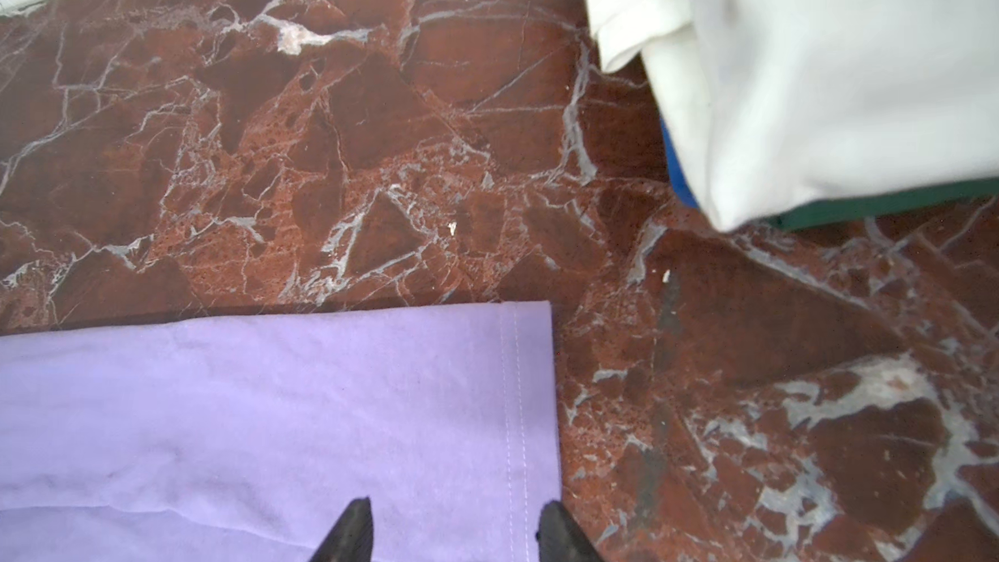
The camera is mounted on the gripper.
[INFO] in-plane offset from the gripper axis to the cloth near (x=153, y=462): left: 6.1 inches and down: 3.0 inches
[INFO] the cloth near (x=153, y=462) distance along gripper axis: 3.3 inches
